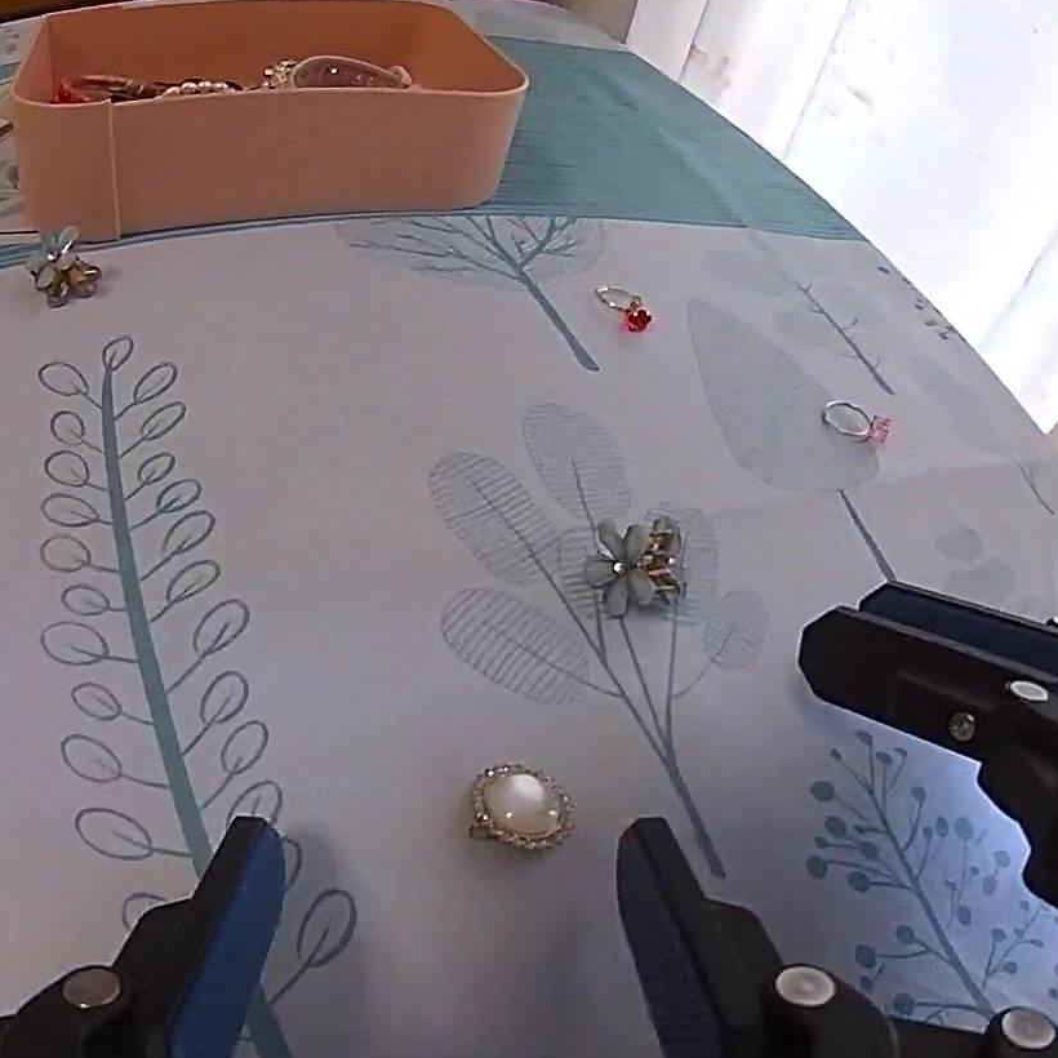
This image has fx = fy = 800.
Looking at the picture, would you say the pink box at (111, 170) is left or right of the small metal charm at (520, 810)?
left
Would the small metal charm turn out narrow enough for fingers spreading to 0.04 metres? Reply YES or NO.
YES
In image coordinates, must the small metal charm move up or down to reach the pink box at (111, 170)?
up
